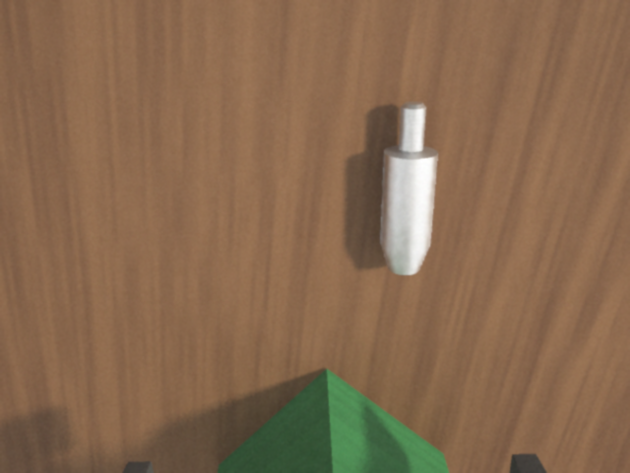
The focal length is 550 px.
Query: Is it the point at 40,239 or the point at 623,407 that's farther from the camera? Reply in plain English.
Result: Comparing the point at 40,239 with the point at 623,407, the object at greater depth is the point at 623,407.
Query: Is it the point at 177,404 or the plug at 408,194 that's farther from the camera? Reply in plain English.
Result: Comparing the point at 177,404 with the plug at 408,194, the object at greater depth is the point at 177,404.
Query: Is it the point at 150,46 or the point at 307,310 that's farther from the camera? Reply in plain English.
Result: Comparing the point at 150,46 with the point at 307,310, the object at greater depth is the point at 307,310.
Query: depth of the point at 369,274
Reply in plain English.
Result: From the viewpoint of this photo, the point at 369,274 is 14.6 cm away.
Query: The point at 307,310 to the plug at 408,194, how far? Reply in plain English.
Result: The direct distance between the point at 307,310 and the plug at 408,194 works out to 4.6 cm.
Query: Give me the range from the camera to the point at 248,186. Reply in plain English.
Result: The estimated depth of the point at 248,186 from the camera is 13.5 cm.
Query: Measure the point at 623,407 to the point at 248,186, straight line. Reply in plain English.
Result: The vector from the point at 623,407 to the point at 248,186 has a length of 13.0 cm.
